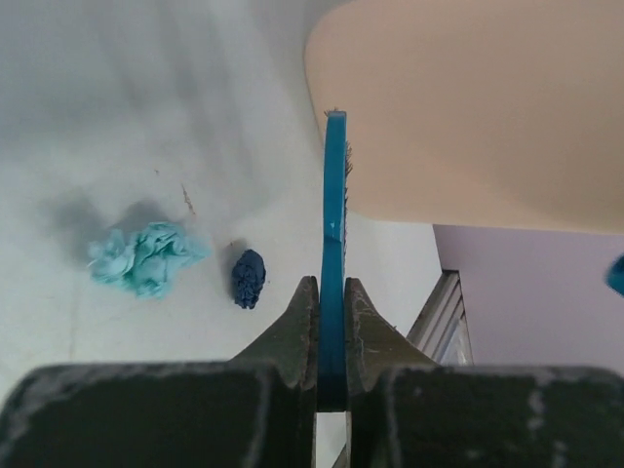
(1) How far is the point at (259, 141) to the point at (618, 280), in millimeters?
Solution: 218 mm
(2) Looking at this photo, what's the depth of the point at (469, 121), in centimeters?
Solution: 26.3 cm
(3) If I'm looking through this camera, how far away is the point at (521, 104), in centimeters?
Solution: 24.0 cm
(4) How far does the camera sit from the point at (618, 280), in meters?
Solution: 0.172 m
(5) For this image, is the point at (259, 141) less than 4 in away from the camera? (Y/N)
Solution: N
